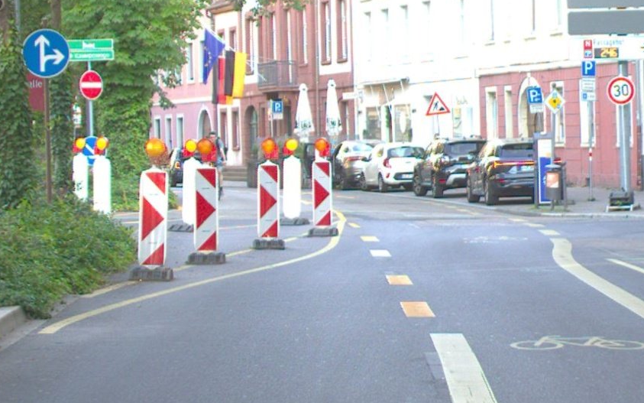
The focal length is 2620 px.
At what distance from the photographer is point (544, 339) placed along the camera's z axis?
63.1 ft

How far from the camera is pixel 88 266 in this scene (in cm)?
2548

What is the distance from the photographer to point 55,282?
74.9 feet

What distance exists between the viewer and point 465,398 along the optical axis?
48.9 feet

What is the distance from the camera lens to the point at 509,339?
19252 millimetres

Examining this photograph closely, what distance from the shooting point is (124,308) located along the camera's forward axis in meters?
23.0

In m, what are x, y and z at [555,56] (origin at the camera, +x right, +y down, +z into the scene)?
(7.03, -4.34, 78.50)

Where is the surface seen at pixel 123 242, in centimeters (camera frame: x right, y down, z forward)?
(-218, 45, 2901)

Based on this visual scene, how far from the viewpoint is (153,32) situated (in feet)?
185

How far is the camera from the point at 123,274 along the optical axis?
2734 cm

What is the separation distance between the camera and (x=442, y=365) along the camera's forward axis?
672 inches
